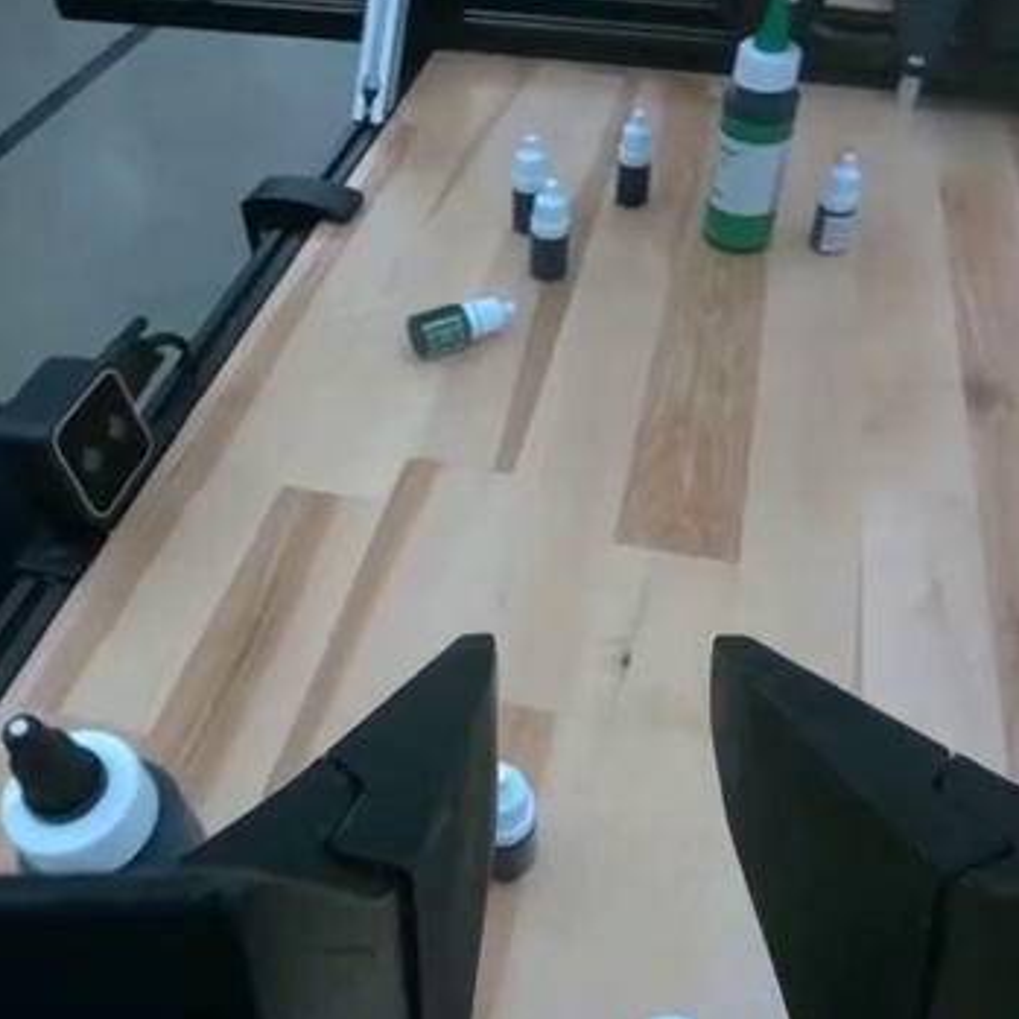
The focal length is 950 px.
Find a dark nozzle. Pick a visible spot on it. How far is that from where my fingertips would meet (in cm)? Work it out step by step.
Where the fingertips would meet: at (605, 670), depth ≈ 10.9 cm
Dark nozzle: at (59, 775), depth ≈ 17.9 cm
Forward = object depth − fingertip depth = 17.9 − 10.9 = 7.0 cm
Right of the fingertips ≈ -9.7 cm
Down from the fingertips ≈ 3.2 cm
Distance = √(forward² + right² + down²) = √(7.0² + (-9.7)² + 3.2²) = 12.4 cm
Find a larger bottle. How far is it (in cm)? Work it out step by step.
Position in the image: (760, 94)
Opposite edges: (721, 113), (793, 128)
Size in the image = √((793 − 721)² + (128 − 113)²) = 74 px
Real size ≈ 3.3 cm
Depth = focal length × real size ÷ size in the image = 950 × 3.3 ÷ 74 = 42.4 cm
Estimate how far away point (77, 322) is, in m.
1.783
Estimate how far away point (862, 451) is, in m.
0.382
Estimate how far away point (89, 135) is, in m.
2.268
